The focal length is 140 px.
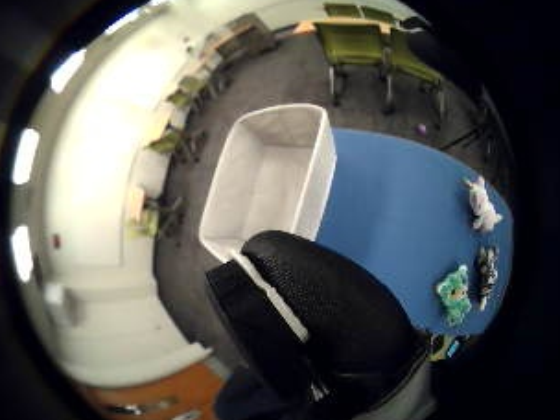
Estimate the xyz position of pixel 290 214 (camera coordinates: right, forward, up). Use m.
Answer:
(0.026, 0.364, -0.011)

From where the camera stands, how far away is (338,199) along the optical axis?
36.9 centimetres

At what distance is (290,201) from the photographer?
0.37m

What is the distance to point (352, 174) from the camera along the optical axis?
1.183ft

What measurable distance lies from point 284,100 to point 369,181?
1.47m

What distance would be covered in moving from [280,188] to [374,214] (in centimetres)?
24.9

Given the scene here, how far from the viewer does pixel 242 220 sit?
0.41 metres

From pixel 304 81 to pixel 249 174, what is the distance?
159.1 centimetres

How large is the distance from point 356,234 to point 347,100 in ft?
4.39

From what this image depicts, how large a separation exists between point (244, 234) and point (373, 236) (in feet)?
1.14

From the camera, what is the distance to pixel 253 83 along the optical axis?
5.032ft

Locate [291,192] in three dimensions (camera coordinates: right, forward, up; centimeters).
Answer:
(3.2, 37.1, 4.5)

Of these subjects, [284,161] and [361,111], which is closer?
[284,161]

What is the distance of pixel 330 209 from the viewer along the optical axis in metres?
0.37

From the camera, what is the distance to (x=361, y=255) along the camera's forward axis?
32.9 centimetres

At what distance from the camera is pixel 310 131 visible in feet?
0.94

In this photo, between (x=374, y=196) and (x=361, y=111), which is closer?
(x=374, y=196)

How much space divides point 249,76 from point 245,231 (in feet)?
7.96

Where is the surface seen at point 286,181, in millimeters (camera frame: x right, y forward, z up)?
(19, 382, 76)

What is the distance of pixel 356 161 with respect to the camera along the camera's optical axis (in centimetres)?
35.9
